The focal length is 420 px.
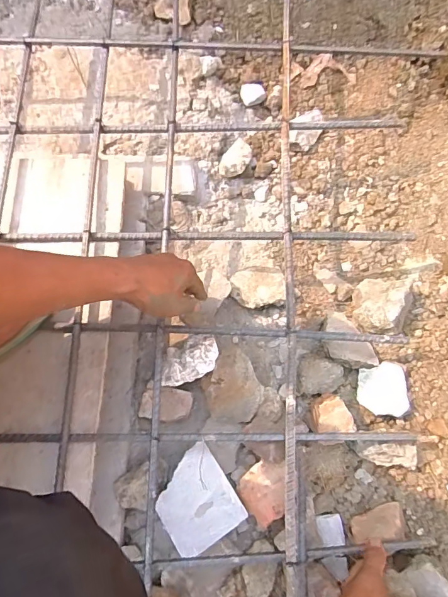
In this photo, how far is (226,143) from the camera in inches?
30.60

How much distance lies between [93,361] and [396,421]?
42.9 cm

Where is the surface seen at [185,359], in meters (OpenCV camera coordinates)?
(-0.053, 0.084, 0.588)

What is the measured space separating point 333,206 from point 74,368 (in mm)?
492

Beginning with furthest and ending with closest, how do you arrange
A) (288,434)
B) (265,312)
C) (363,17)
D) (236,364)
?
(363,17) → (265,312) → (236,364) → (288,434)

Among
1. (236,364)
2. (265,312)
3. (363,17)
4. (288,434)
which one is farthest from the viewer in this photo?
(363,17)

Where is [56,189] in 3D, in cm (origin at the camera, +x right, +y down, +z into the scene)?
(-24.6, -16.1, 62.8)

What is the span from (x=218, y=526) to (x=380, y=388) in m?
0.287

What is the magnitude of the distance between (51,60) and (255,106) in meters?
0.383

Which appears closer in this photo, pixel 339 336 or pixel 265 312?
pixel 339 336

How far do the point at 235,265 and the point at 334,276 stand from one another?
6.57 inches

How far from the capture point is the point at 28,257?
1.153ft

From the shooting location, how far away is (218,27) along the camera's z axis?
82.6 cm

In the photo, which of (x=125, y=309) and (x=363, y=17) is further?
(x=363, y=17)

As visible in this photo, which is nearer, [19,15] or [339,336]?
[339,336]

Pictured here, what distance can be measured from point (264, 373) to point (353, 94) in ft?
1.804

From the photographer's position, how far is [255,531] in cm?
58.8

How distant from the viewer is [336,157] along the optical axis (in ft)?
2.510

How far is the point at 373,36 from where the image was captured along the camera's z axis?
78.5 cm

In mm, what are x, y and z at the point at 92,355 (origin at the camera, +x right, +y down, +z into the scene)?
(-175, 75, 569)

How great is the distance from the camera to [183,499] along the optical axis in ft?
1.811

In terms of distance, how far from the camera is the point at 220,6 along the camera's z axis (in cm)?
82.6

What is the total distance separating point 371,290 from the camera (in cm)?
63.9
